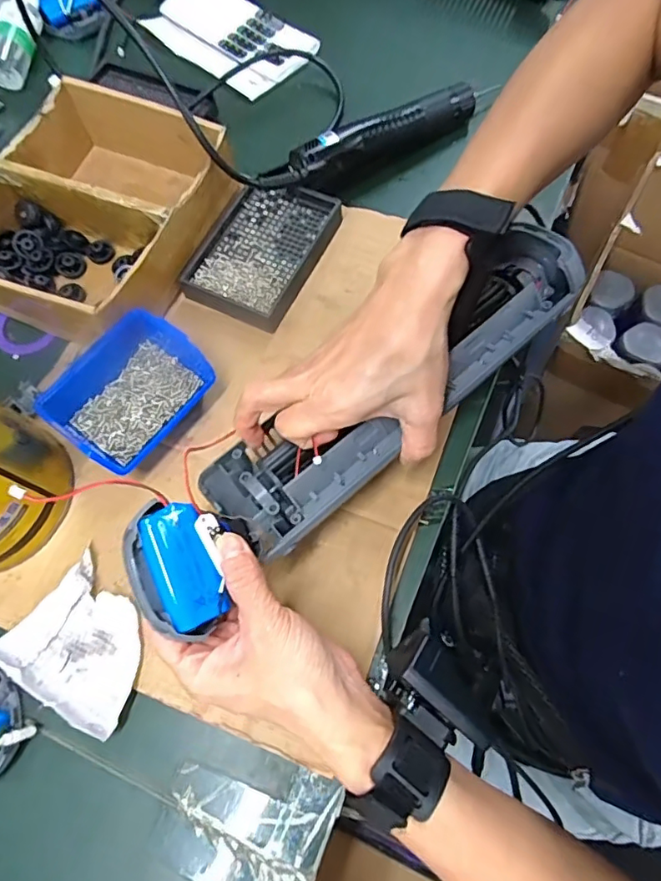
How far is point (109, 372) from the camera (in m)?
0.391
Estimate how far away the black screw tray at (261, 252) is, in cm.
47.7
